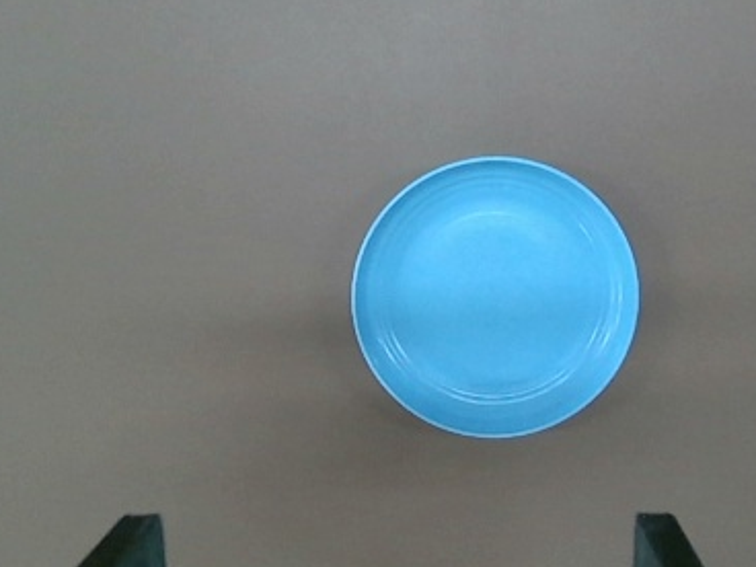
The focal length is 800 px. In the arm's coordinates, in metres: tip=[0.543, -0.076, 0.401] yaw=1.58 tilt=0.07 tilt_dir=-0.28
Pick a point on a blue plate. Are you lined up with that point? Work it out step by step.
Blue plate: pixel (494, 294)
Spot straight below the gripper: (448, 233)
Gap right in the picture ≈ 0.032 m
Gap up in the picture ≈ -0.044 m
Picture right, in the arm's axes = (cos(yaw), sin(yaw)) = (cos(1.58), sin(1.58)) = (-0.009, 1.000)
Picture up, in the arm's axes = (-sin(yaw), cos(yaw)) = (-1.000, -0.009)
Move = gap right · picture right + gap up · picture up = 0.032 · (-0.009, 1.000) + (-0.044) · (-1.000, -0.009) = (0.044, 0.032) m
New position = tip + move = (0.543, -0.076) + (0.044, 0.032) = (0.587, -0.044) m
Distance to move = √(0.044² + 0.032²) = 0.054 m
Lined up (within 0.02 m)? 0.054 ≥ 0.02, so no
